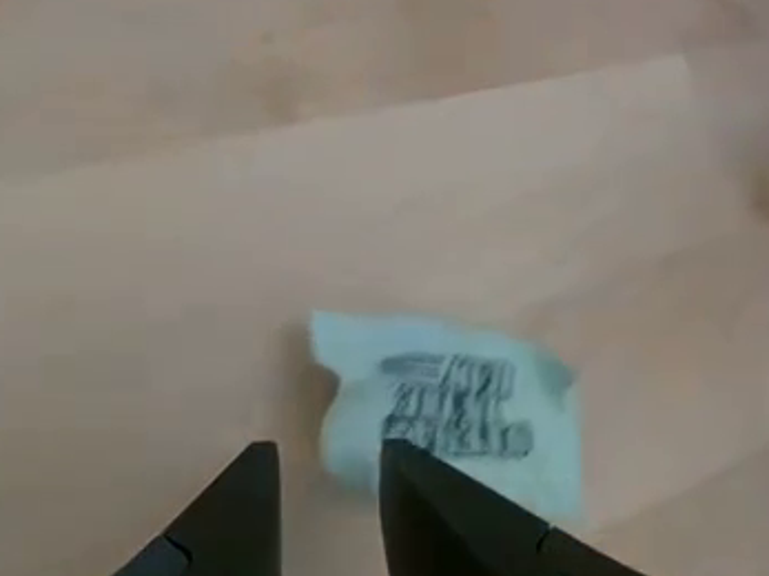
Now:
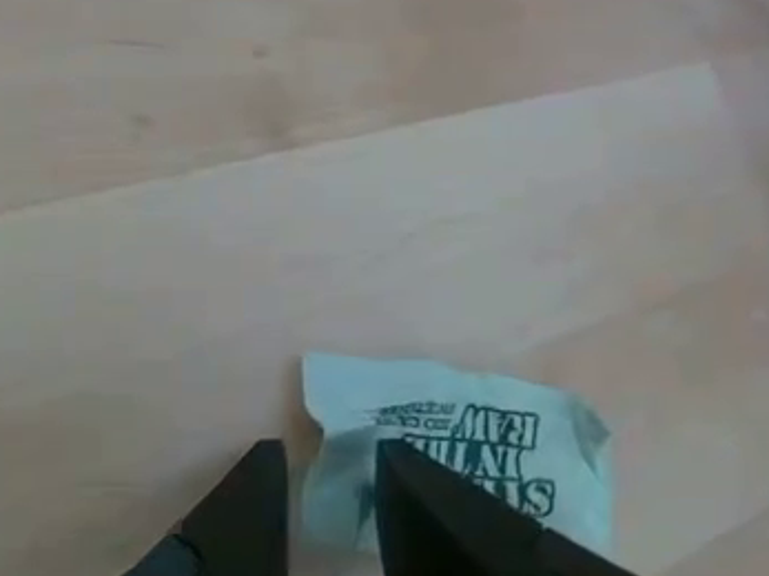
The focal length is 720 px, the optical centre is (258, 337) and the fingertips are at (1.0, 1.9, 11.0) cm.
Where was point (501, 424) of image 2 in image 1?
[484, 374]
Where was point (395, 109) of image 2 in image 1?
[390, 91]
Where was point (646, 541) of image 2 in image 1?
[619, 488]
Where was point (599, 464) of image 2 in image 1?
[570, 408]
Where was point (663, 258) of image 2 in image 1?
[639, 232]
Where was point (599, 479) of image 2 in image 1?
[571, 423]
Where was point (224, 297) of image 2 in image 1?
[237, 258]
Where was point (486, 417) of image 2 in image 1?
[470, 368]
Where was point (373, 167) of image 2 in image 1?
[371, 142]
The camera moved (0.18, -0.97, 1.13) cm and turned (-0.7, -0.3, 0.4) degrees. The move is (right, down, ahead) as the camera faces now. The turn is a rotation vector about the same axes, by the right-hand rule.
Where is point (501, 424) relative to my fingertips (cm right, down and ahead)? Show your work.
In image 1: (484, 374)
Lens distortion: small
With the camera's turn undone = (484, 374) rotated by (0.7, 0.3, -0.4) degrees = (488, 364)
Parallax in y = 364 - 424 = -60 px
Pixels from centre = 364 - 337 = 27 px
Depth = (focal length · move down - pixels from centre · move ahead) / parallax = (720 · (-0.97) - 27 · 1.13) / (-60) = (-698.4 - 30.51) / (-60) = -728.91 / (-60) = 12.1 cm
Right of the camera = (x - centre x) · depth / focal length = (501 - 258) · 12.1 / 720 = 4.1 cm
Down from the camera = (y - centre y) · depth / focal length = (424 - 337) · 12.1 / 720 = 1.5 cm
Offset = (right, down, depth) - fingertips = (4.1, 1.5, 12.1) - (1.0, 1.9, 11.0) = (3.1, -0.4, 1.1) cm
Would closing now pinch that exact spot? maybe
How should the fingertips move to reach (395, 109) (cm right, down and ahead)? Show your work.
In image 1: (390, 91)
Lens distortion: small
With the camera's turn undone = (390, 91) rotated by (0.7, 0.3, -0.4) degrees = (393, 80)
Parallax in y = 80 - 109 = -29 px
Pixels from centre = 80 - 337 = -257 px
Depth = (focal length · move down - pixels from centre · move ahead) / parallax = (720 · (-0.97) - (-257) · 1.13) / (-29) = (-698.4 - (-290.41)) / (-29) = -407.99 / (-29) = 14.1 cm
Right of the camera = (x - centre x) · depth / focal length = (395 - 258) · 14.1 / 720 = 2.7 cm
Down from the camera = (y - centre y) · depth / focal length = (109 - 337) · 14.1 / 720 = -4.5 cm
Offset = (right, down, depth) - fingertips = (2.7, -4.5, 14.1) - (1.0, 1.9, 11.0) = (1.7, -6.4, 3.1) cm
Would closing now pinch that exact spot? no
